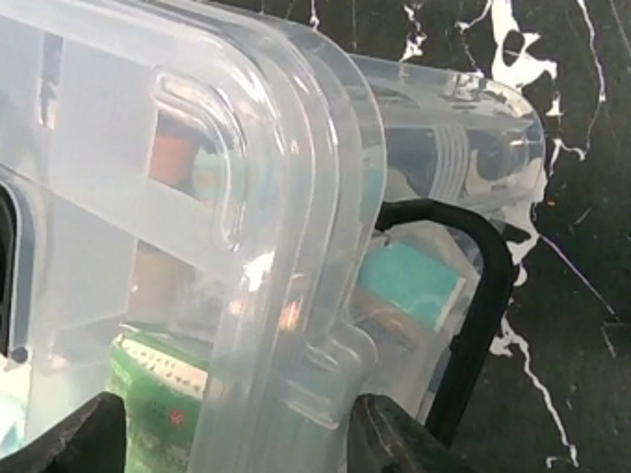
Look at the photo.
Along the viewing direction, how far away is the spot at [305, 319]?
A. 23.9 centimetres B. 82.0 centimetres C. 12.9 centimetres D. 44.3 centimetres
C
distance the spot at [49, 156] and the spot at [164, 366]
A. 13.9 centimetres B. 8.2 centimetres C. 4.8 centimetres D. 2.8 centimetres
C
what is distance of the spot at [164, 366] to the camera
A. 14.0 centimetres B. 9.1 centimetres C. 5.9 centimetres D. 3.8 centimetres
A
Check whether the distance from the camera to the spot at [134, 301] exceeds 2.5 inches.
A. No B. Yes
B
